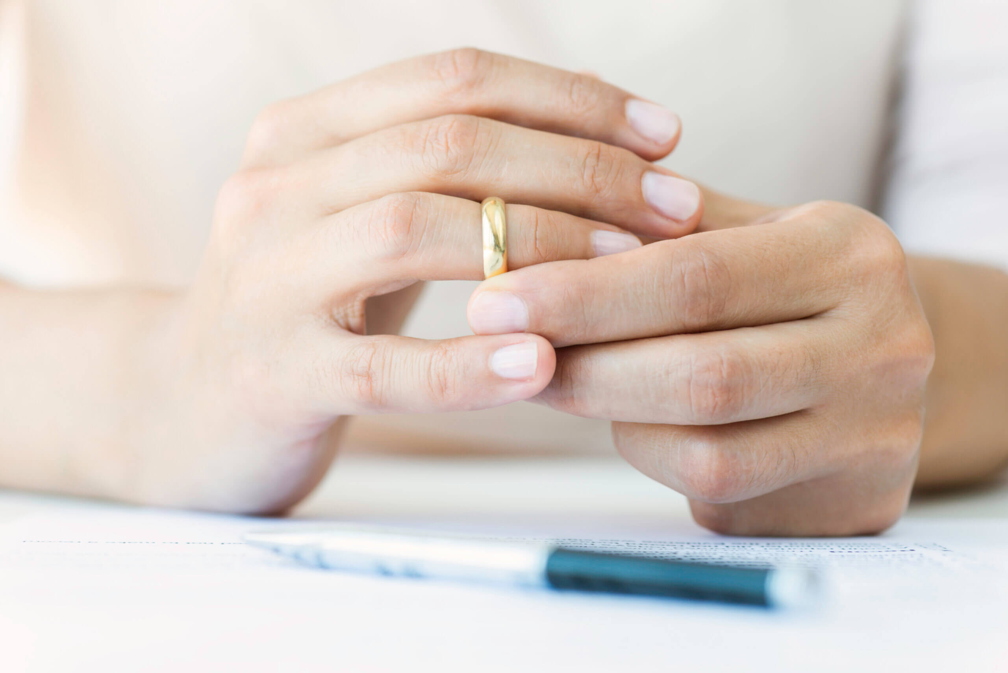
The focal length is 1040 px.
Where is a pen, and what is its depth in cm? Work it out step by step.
Location: (534, 566)
Edges: (244, 538), (812, 590)
Apparent size = sqrt((812 - 244)^2 + (590 - 538)^2) = 570 px
Actual size ≈ 12.3 cm
Distance = focal length * actual size / apparent size = 1040 * 12.3 / 570 = 22.4 cm
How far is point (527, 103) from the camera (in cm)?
31.3
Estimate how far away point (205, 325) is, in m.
0.327
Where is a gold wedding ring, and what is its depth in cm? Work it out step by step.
Location: (494, 237)
Edges: (493, 197), (494, 275)
Apparent size = sqrt((494 - 493)^2 + (275 - 197)^2) = 78 px
Actual size ≈ 2.1 cm
Distance = focal length * actual size / apparent size = 1040 * 2.1 / 78 = 28.0 cm
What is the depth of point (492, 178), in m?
0.295
